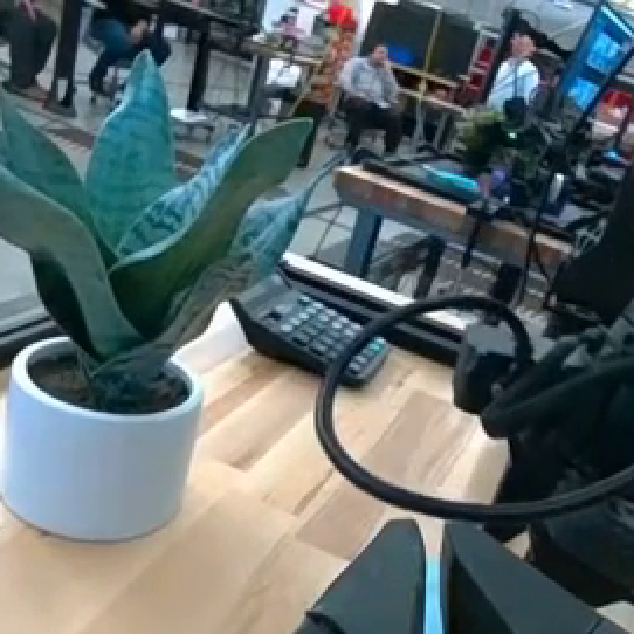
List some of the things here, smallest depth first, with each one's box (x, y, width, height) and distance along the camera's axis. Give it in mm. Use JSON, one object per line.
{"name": "black calculator", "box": [232, 278, 159, 108], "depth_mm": 688}
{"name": "wooden workbench", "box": [335, 166, 236, 110], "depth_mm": 1831}

